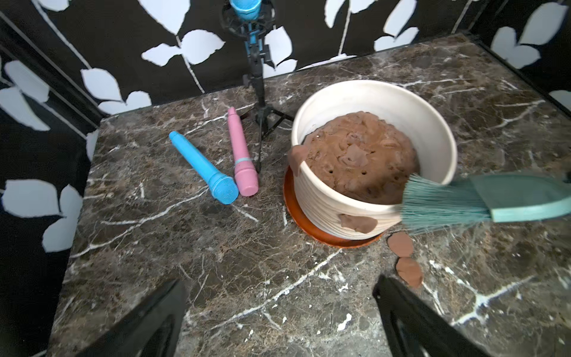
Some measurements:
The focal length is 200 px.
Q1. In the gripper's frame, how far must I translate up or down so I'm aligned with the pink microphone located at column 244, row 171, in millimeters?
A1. The up/down move of the end effector in its own frame that lines it up with the pink microphone located at column 244, row 171 is 88 mm down.

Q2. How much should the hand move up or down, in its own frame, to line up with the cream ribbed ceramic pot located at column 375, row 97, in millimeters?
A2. Shift 44 mm up.

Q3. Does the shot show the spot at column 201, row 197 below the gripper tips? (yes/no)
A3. No.

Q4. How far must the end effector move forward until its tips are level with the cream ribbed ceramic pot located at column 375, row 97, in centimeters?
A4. 28.2 cm along the approach axis.

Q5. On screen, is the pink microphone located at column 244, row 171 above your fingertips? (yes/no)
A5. Yes.

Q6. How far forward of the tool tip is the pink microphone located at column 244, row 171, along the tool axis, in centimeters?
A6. 29.1 cm ahead.

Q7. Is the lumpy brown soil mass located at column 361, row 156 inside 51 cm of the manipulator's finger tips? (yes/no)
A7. Yes.

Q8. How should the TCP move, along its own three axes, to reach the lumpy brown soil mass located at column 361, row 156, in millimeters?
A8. Move 127 mm right, 32 mm down and 227 mm forward.

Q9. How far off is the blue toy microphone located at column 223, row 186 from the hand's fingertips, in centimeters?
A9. It measures 31.1 cm.

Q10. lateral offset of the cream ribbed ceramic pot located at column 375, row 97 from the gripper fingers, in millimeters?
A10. Maybe 156 mm right.

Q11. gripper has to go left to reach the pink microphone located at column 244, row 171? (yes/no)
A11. Yes.

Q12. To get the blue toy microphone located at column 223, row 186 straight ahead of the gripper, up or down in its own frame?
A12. To aim directly at the blue toy microphone located at column 223, row 186, the end effector must shift, in its own frame, down.

